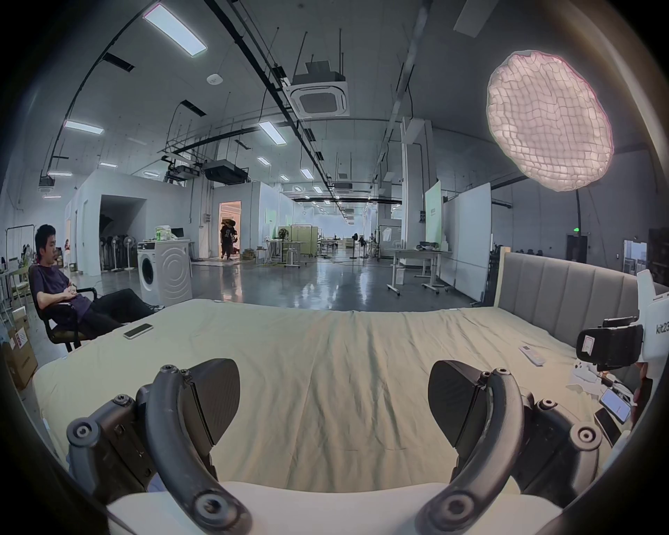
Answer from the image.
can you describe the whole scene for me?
a bed with a wrinkled pale greenish-beige sheet and a grey padded headboard sits in a big industrial-looking room, with two dark gripper parts reaching over it from the near edge. a man sits in a chair on the left near a white front-loading washing machine, and a few phones lie on the bed. further back there are tables, white partitions and a shiny grey floor, with a big round glowing light up on the right.
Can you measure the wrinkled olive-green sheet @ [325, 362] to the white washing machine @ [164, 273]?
The wrinkled olive-green sheet @ [325, 362] and the white washing machine @ [164, 273] are 2.40 metres apart.
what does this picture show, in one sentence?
it's a wide fisheye view from a robot over a sheet-covered bed in a large open workspace, with a man sitting off to the left.
